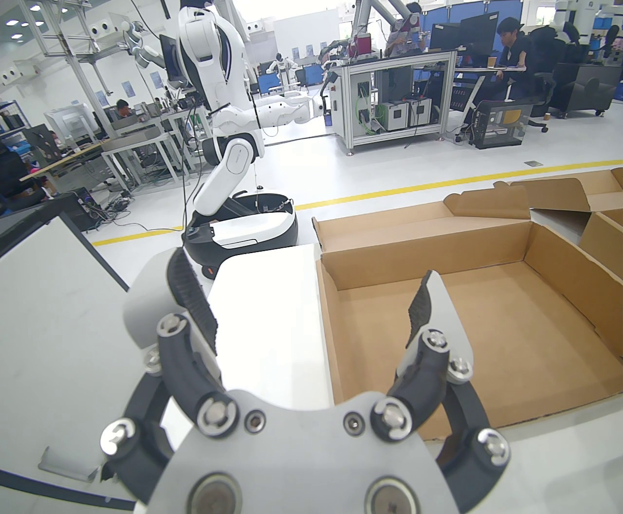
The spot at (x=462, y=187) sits 1885mm from the camera.
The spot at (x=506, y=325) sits 269mm from the camera.
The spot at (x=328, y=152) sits 2990mm from the camera.
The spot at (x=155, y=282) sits 87mm from the camera.
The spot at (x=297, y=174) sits 2643mm from the camera.
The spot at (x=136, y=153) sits 3262mm from the camera.
